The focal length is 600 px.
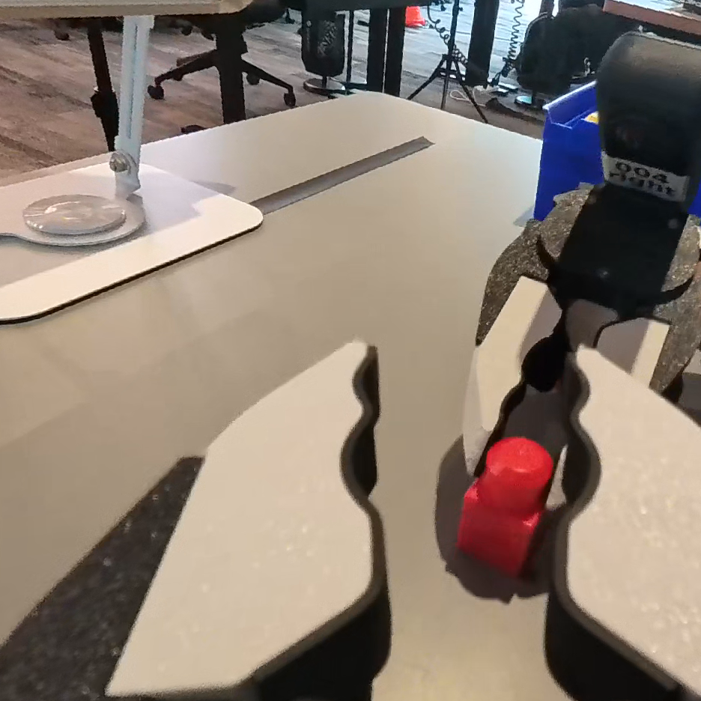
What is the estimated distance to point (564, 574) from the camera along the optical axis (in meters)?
0.069

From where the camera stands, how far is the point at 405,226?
545 mm

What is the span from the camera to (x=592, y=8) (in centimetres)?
374.7

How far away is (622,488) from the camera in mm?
80

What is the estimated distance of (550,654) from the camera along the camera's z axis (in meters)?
0.072

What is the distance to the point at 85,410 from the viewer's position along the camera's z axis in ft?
1.094

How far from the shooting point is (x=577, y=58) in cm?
400.1

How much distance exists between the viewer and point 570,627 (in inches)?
2.55

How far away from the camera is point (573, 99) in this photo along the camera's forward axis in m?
0.569
